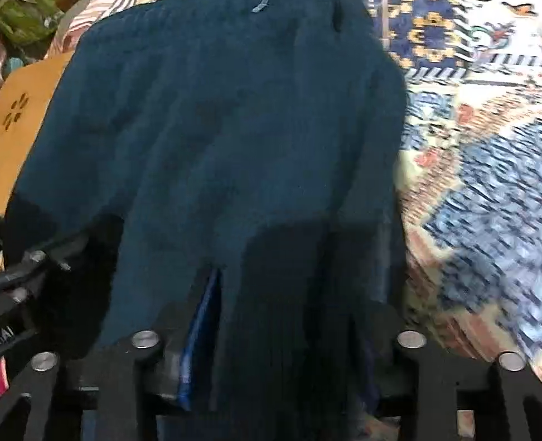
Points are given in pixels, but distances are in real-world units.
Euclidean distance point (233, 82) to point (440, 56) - 7.0 inches
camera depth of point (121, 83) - 6.0 inches
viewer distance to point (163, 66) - 5.9 inches
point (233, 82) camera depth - 5.3 inches
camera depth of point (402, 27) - 8.9 inches
